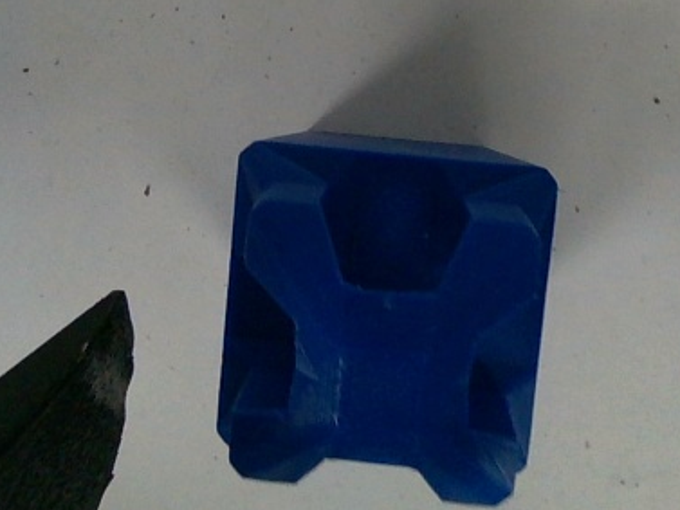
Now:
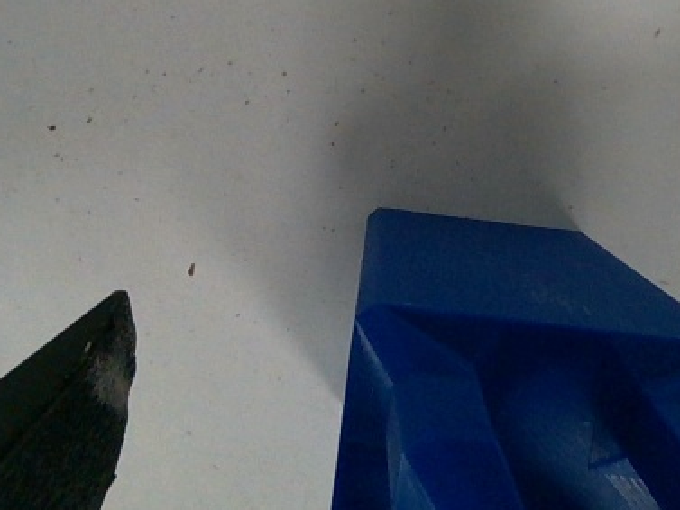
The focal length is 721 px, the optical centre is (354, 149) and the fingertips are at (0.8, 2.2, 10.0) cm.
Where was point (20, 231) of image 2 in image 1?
out of view
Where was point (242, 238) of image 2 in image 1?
[190, 161]
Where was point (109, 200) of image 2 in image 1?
[75, 132]
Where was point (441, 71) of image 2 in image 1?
[357, 10]
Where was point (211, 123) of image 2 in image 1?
[162, 61]
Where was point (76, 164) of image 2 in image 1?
[47, 101]
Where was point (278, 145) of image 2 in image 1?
[219, 78]
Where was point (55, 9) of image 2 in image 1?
out of view
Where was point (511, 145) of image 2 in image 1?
[421, 72]
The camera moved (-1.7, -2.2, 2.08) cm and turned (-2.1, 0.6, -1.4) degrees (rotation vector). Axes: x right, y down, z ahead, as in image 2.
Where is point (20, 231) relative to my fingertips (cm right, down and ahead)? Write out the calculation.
Match in image 1: out of view, so can't triangulate
Depth by eye: about 14.6 cm
Right of the camera = (x - centre x) * depth / focal length = (20 - 354) * 14.6 / 721 = -6.8 cm
Down from the camera = (y - centre y) * depth / focal length = (231 - 149) * 14.6 / 721 = 1.7 cm
From the fingertips = (right, down, depth) - fingertips = (-6.8, 1.7, 14.6) - (0.8, 2.2, 10.0) = (-7.6, -0.5, 4.6) cm
If I closed now, would that point be between the fingertips? no
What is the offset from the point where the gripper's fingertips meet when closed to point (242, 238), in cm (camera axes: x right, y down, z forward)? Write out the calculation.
Match in image 1: (190, 161)
Lens distortion: small
Corrected for the turn = (190, 161) rotated by (2.1, -0.6, 1.4) degrees = (182, 130)
Disparity in y = 130 - 238 = -108 px
Pixels from centre = 130 - 149 = -19 px
Depth = (focal length * move down - pixels from centre * move ahead) / disparity = (721 * (-2.2) - (-19) * 2.08) / (-108) = (-1586.2 - (-39.52)) / (-108) = -1546.68 / (-108) = 14.3 cm
Right of the camera = (x - centre x) * depth / focal length = (242 - 354) * 14.3 / 721 = -2.2 cm
Down from the camera = (y - centre y) * depth / focal length = (238 - 149) * 14.3 / 721 = 1.8 cm
From the fingertips = (right, down, depth) - fingertips = (-2.2, 1.8, 14.3) - (0.8, 2.2, 10.0) = (-3.0, -0.4, 4.3) cm
If I closed now, would that point be between the fingertips? no
